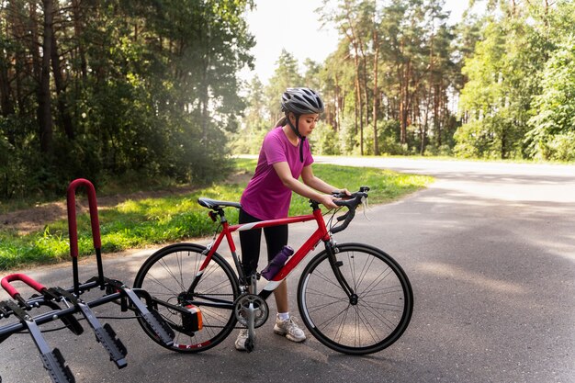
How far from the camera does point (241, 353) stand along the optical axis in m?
3.30

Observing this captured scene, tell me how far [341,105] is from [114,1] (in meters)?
45.6

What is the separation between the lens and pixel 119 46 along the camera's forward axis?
15.5 meters

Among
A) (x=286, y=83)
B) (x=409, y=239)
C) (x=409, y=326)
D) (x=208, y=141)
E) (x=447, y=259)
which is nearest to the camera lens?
(x=409, y=326)

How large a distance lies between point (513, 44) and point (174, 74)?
78.0ft

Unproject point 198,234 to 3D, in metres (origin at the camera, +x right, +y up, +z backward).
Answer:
(-1.63, -0.79, -7.50)

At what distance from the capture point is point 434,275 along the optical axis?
5.06 metres

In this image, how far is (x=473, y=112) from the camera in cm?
3359

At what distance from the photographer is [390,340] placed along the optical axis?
3236mm

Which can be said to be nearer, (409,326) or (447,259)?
(409,326)

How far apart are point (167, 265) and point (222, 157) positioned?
586 inches

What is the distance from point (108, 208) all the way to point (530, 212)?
36.1ft

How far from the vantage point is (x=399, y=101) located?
5225 cm

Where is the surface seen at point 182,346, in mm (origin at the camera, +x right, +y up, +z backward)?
(-853, -1258, -3303)

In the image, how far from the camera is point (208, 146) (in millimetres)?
17469

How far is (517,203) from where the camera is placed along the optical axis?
9625mm

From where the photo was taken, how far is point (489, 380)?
285cm

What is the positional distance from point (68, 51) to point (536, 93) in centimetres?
2894

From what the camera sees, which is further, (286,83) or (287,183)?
(286,83)

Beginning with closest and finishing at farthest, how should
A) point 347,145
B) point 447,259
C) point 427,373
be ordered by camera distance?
point 427,373
point 447,259
point 347,145

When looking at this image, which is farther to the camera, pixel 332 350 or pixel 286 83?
pixel 286 83

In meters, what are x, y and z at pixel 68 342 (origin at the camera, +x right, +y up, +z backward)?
(-1.87, -1.29, -3.48)

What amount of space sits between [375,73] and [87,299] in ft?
123
